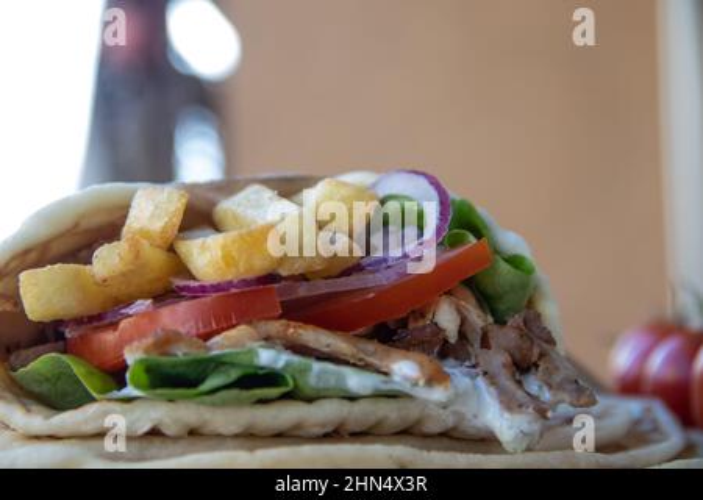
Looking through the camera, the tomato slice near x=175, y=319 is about 45.6 cm away.
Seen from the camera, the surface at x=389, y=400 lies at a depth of 45.4 cm.
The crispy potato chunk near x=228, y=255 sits 45.5 cm from the camera.
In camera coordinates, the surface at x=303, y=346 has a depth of 45.1 cm.
